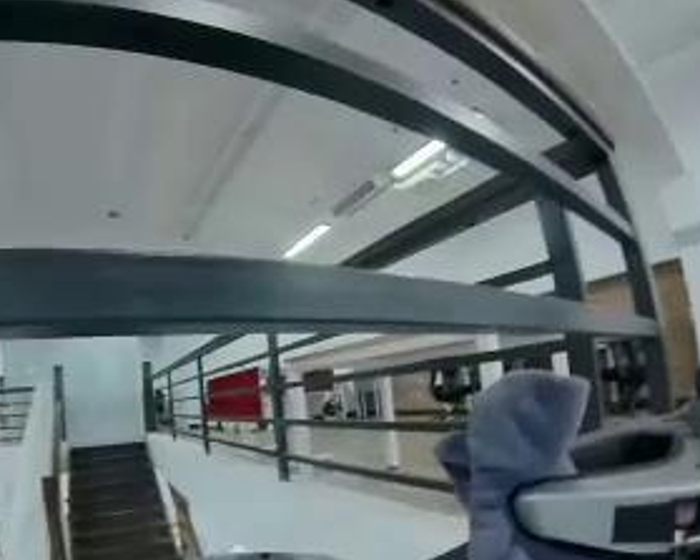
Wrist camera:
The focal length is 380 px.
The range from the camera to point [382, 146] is 16.2 feet.
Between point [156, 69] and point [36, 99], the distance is 4.3 feet.
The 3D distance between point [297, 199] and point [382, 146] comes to 5.3 feet.
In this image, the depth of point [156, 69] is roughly 10.7 feet.
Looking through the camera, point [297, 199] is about 19.3 feet away.
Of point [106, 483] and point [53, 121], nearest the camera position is point [53, 121].
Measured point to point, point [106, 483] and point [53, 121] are 15.2 feet apart.
